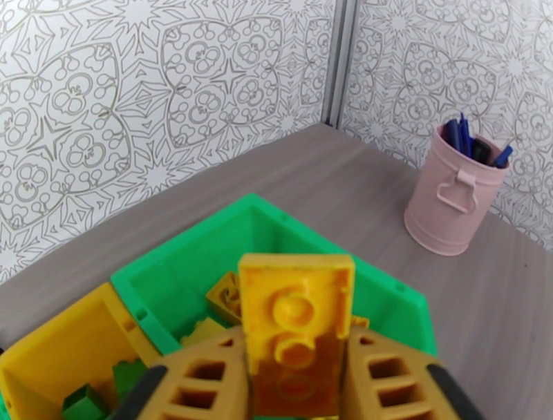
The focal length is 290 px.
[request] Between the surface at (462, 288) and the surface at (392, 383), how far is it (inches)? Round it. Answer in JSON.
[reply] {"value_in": 10}
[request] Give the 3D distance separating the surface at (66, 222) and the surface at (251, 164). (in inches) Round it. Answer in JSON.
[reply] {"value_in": 10}
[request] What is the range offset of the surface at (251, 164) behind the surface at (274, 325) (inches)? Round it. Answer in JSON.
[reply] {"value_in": 12}
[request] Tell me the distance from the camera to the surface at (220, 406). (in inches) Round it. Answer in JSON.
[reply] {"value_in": 2}
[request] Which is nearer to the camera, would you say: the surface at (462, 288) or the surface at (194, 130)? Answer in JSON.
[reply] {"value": "surface at (462, 288)"}
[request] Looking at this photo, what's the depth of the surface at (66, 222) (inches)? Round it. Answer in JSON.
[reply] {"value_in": 10}
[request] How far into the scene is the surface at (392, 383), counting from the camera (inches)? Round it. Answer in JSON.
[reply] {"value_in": 2}
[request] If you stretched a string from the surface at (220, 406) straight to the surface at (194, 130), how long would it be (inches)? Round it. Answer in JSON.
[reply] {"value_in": 14}
